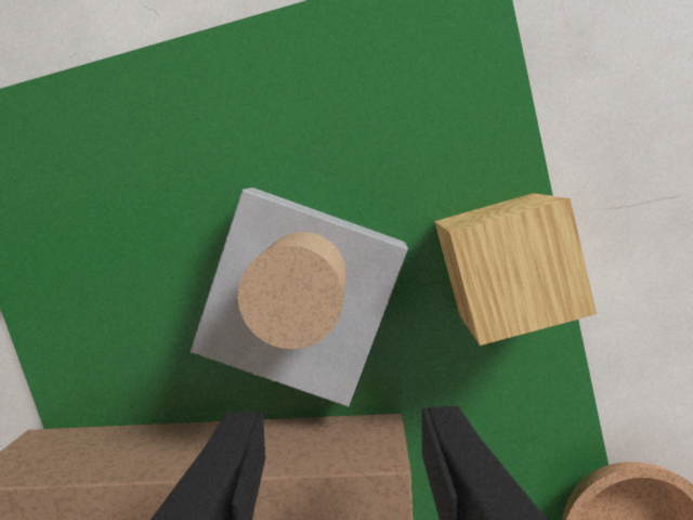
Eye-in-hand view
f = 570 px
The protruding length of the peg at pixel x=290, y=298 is 4.2 cm.
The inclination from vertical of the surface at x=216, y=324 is 90 deg.
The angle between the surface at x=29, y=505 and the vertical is 90 deg.
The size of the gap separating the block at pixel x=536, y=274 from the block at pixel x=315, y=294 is 1.5 cm.
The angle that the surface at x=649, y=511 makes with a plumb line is 90 deg.
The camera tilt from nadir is 9 deg.
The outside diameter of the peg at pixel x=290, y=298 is 3.5 cm.
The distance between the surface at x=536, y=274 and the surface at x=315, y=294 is 8.2 cm.
